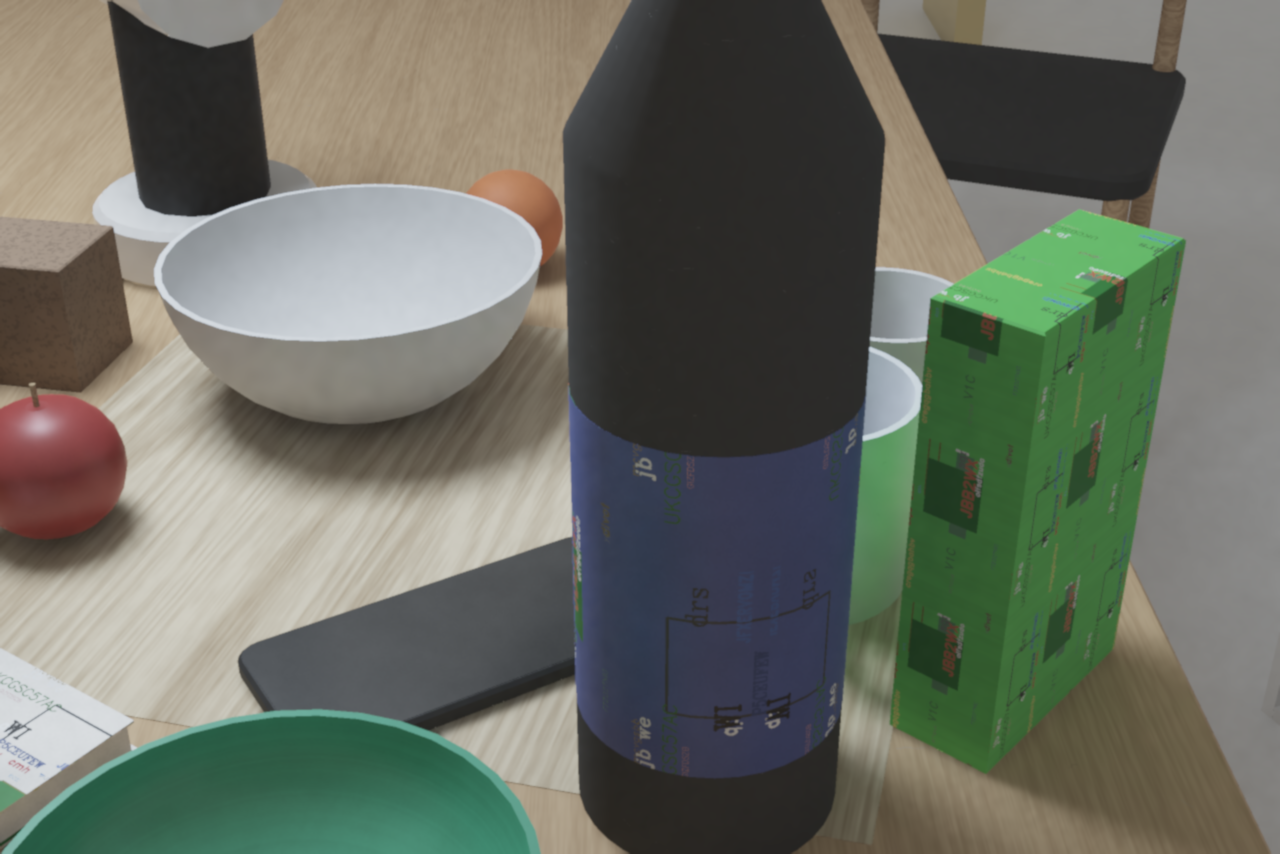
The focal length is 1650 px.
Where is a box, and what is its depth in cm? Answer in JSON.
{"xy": [1028, 478], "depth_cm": 51.1}
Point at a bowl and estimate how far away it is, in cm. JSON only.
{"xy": [350, 290], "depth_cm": 86.0}
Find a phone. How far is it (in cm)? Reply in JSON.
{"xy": [429, 646], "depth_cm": 61.9}
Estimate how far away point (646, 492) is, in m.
0.46
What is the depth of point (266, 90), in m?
1.21
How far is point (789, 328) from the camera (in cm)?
43.7
